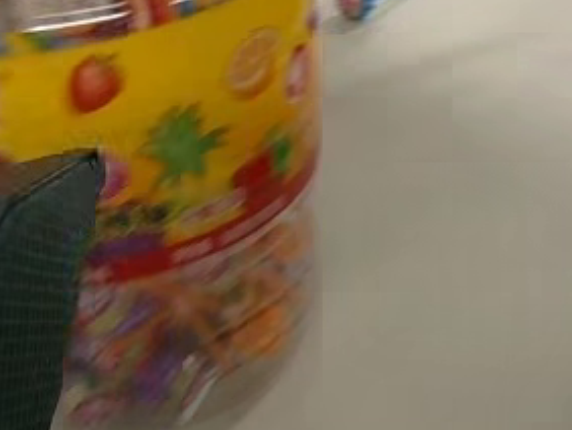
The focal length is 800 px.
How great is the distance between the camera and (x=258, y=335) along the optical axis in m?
0.258

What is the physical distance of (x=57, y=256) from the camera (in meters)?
0.087

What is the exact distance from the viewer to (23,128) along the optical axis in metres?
0.167

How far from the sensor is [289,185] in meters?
0.223

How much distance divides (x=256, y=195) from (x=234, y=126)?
27 millimetres

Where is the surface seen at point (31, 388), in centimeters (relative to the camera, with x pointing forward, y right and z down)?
(8.1, -2.5, 1.7)

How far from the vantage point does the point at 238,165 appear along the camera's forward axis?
0.664 feet

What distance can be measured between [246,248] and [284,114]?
4.7 centimetres

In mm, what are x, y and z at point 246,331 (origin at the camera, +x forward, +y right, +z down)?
(253, -12, 36)

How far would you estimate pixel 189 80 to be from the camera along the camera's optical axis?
0.176 m

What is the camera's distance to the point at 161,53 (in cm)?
16.8

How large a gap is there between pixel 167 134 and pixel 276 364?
130 millimetres

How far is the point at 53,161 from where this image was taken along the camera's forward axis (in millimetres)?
97

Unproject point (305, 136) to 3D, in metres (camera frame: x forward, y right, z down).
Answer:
(0.221, 0.005, -0.022)

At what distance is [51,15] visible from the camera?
0.153m
